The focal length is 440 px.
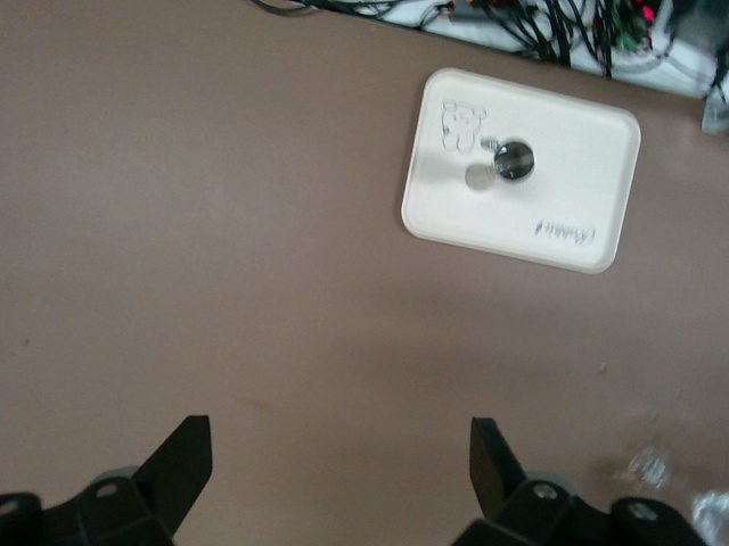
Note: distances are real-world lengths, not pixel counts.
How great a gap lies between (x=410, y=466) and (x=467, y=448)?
0.084 meters

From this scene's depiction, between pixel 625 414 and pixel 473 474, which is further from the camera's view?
pixel 625 414

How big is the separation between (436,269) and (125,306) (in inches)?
16.09

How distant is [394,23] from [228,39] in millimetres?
214

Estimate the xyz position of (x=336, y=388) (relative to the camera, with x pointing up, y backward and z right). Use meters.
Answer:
(-0.150, -0.597, -0.043)

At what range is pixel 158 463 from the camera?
11.9 cm

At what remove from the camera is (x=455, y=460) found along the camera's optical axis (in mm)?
620

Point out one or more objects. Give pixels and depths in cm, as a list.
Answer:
- tray [570, 245]: 61.1 cm

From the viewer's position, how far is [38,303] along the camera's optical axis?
0.554m

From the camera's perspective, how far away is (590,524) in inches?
3.93

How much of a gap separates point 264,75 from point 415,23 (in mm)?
208

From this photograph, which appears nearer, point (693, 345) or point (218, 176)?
point (218, 176)

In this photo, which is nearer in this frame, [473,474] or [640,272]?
[473,474]

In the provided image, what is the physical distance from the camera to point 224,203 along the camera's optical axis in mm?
566

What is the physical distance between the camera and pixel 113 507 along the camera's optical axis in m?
0.099

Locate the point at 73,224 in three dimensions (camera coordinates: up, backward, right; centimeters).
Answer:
(6.7, -55.1, -37.1)

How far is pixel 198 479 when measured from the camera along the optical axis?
14.2 centimetres

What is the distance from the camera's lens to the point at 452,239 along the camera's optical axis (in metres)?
0.594
